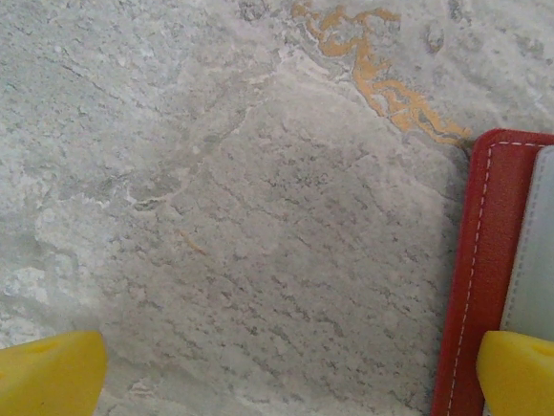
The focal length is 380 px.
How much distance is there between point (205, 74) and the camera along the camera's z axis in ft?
0.334

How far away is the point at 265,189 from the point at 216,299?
0.111 feet

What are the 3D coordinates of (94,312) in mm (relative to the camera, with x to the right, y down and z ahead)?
(-54, 30, 110)

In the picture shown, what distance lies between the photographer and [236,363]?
0.106 metres

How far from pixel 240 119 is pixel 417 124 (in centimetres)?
4.7

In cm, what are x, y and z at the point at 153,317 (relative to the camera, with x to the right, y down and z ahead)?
(-3.6, 3.2, 10.8)

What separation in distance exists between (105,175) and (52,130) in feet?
0.067

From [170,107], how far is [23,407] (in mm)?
75

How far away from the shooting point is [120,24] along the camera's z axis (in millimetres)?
104

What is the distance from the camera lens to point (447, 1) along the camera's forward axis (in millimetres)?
94

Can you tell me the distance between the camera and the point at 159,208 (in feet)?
0.347

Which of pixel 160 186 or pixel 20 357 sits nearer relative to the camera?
pixel 20 357

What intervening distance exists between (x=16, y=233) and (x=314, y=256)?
88 millimetres

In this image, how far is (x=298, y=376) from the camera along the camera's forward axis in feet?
0.342

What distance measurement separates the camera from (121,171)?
0.106m

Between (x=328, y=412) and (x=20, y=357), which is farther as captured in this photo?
(x=328, y=412)

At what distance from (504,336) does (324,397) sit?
50 mm

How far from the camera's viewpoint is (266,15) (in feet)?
0.325

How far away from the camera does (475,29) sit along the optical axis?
93 millimetres

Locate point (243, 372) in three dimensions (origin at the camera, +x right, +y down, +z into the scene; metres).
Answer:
(-0.010, 0.047, 0.106)

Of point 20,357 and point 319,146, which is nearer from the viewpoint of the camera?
point 20,357
